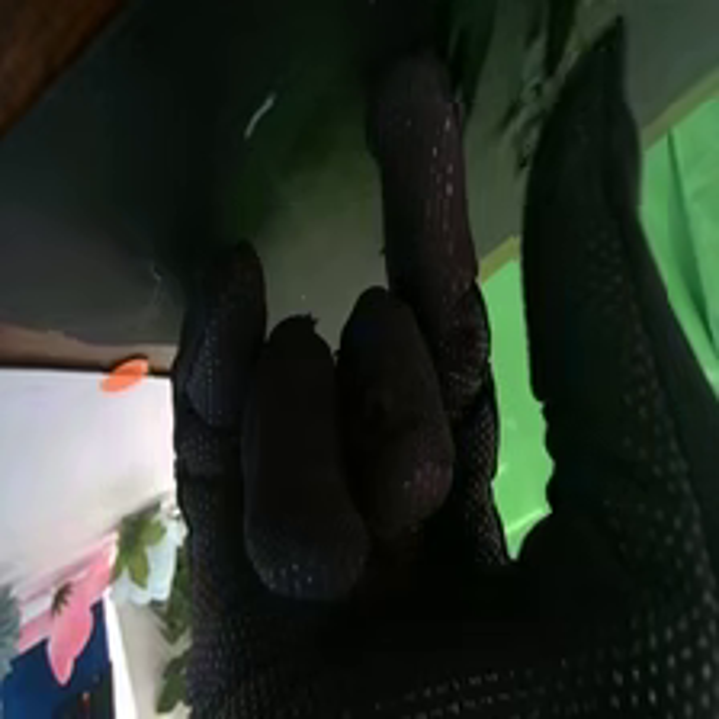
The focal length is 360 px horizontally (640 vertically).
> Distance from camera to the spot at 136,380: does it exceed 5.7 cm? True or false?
True
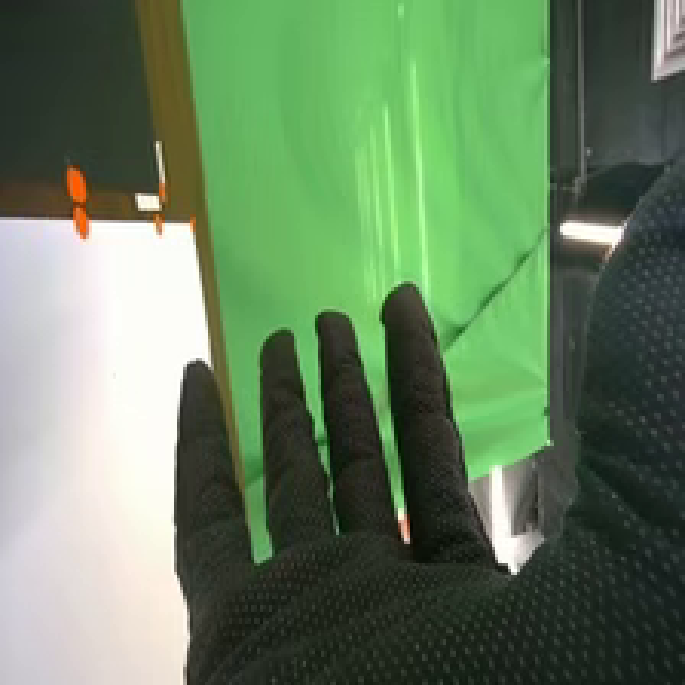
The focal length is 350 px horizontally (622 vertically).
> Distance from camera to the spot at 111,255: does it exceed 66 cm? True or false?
False
